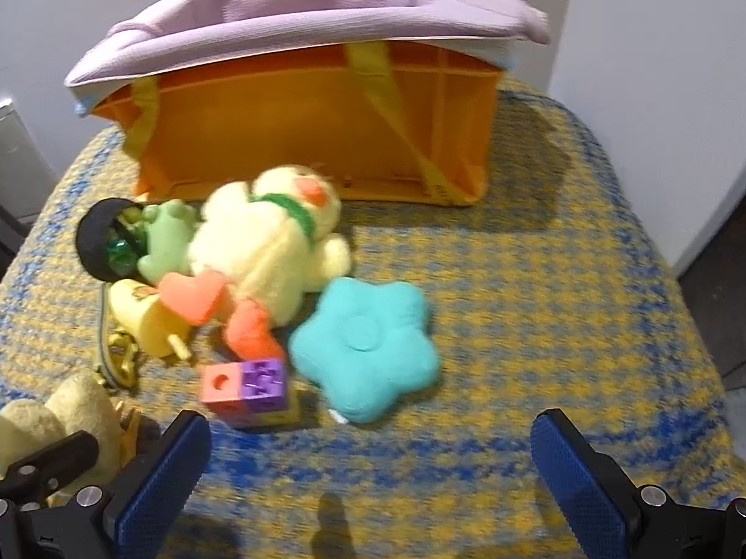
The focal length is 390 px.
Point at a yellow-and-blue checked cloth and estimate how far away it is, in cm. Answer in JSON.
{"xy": [418, 524], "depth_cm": 16.6}
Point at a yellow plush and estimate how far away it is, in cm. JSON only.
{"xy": [265, 246], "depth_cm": 19.8}
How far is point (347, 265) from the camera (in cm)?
24.3
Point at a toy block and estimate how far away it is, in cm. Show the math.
Position in the image: (265, 379)
Edges: (264, 359), (264, 412)
Span in the image = 412 - 359 = 53 px
Physical span: about 2.5 cm
Distance from the camera = focal length * physical span / span in the image = 390 * 2.5 / 53 = 18.4 cm
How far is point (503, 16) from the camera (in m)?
0.143
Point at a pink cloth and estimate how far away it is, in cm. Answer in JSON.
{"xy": [310, 2], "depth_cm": 27.6}
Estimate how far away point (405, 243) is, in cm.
25.3
